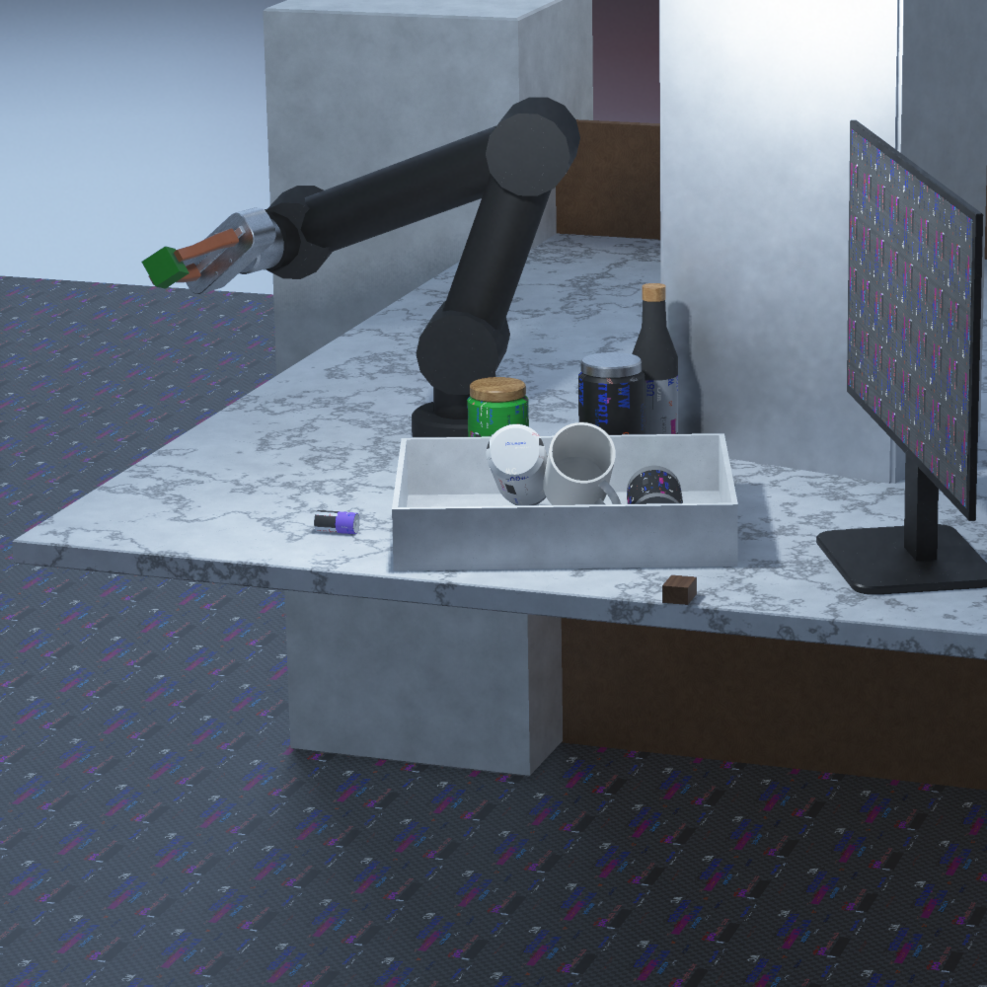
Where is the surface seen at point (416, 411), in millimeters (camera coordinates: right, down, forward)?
(-102, -109, 4523)

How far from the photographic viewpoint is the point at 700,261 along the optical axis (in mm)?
4356

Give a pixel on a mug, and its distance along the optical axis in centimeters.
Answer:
(579, 467), 408.5 centimeters

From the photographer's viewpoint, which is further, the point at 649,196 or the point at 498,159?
the point at 649,196

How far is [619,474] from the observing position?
425.7cm

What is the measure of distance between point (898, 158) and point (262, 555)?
877 mm

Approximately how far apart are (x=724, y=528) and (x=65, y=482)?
3.773 meters

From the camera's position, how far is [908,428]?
3915 mm

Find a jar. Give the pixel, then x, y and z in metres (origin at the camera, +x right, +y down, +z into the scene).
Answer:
[518, 464], at (0.030, -0.034, 4.037)

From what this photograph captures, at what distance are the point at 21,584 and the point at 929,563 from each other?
127.92 inches

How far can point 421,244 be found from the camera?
559.9 cm

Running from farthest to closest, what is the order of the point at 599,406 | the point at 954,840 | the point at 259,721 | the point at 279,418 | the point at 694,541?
the point at 259,721 > the point at 954,840 > the point at 279,418 > the point at 599,406 > the point at 694,541

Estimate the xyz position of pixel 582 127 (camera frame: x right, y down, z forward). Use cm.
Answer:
(14.7, -60.1, 563.2)

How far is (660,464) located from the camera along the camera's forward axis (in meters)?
4.253

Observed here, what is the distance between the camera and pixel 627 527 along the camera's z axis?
3.970 meters

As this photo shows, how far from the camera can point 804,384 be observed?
170.04 inches

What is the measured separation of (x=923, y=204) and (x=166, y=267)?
3.757ft

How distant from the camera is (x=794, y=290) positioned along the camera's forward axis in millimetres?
4293

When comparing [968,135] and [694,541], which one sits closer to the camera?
[694,541]
